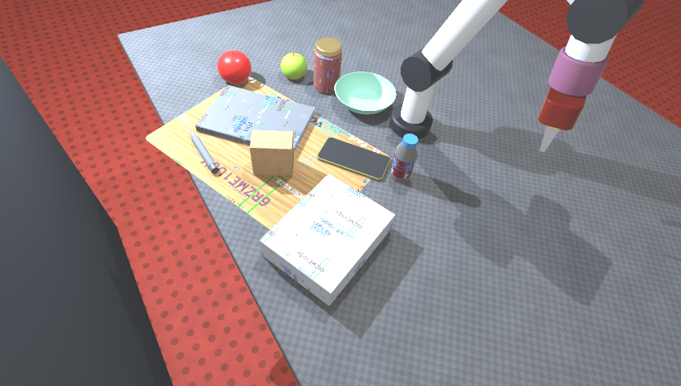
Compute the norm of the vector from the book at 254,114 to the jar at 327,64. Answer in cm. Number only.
21.4

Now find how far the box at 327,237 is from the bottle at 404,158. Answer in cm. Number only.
23.8

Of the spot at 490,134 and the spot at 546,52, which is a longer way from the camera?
spot at 546,52

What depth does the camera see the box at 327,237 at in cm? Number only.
70.1

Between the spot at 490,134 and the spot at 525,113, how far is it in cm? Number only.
14.7

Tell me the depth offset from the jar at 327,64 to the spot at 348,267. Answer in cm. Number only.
-28.8

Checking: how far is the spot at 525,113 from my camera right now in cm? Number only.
104.5

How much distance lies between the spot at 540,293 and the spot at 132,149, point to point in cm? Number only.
186.9

